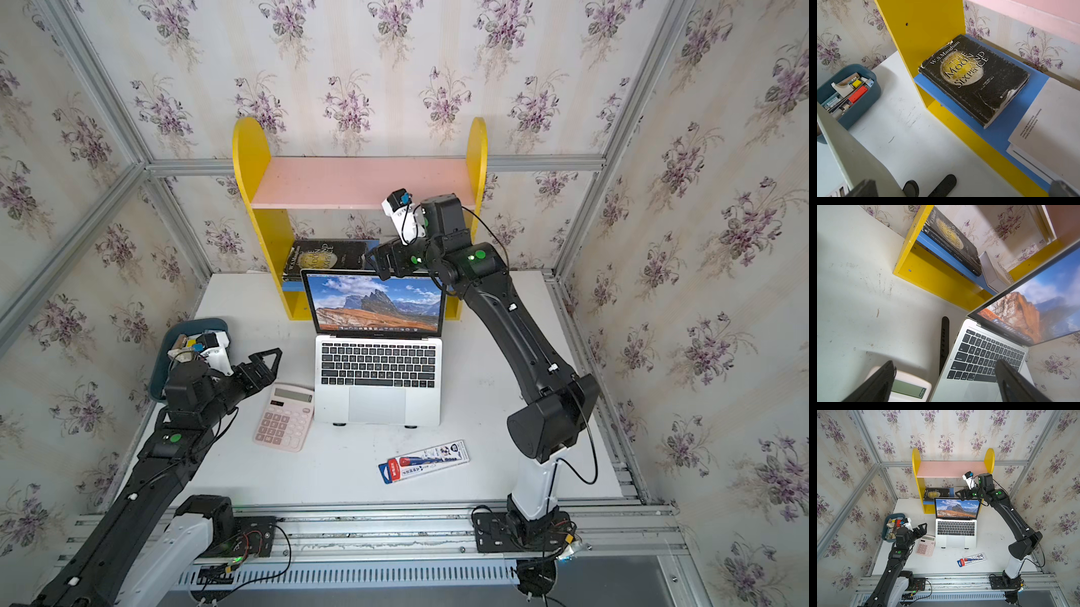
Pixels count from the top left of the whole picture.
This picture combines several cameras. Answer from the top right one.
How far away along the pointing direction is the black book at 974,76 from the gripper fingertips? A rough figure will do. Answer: The remaining forward travel before the fingers are even with the black book at 974,76 is 12 in.
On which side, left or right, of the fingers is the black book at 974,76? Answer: To bring the tool in line with the black book at 974,76, nudge it right.
